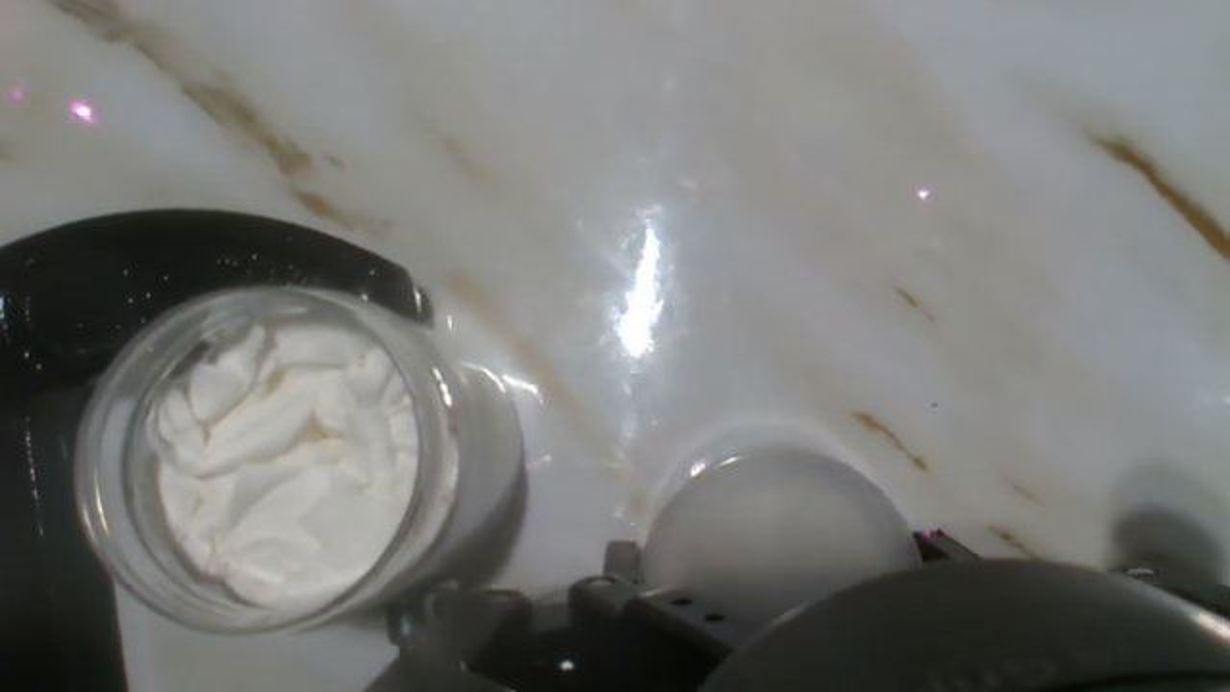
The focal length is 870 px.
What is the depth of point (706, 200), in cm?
23.0
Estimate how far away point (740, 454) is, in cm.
22.3
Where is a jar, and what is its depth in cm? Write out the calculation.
Position in the image: (467, 479)
Edges: (75, 460), (521, 460)
Span in pixels = 521 - 75 = 446 px
Actual span ≈ 9.7 cm
Depth = focal length · actual span / span in pixels = 870 · 9.7 / 446 = 18.9 cm
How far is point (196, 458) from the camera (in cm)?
17.1
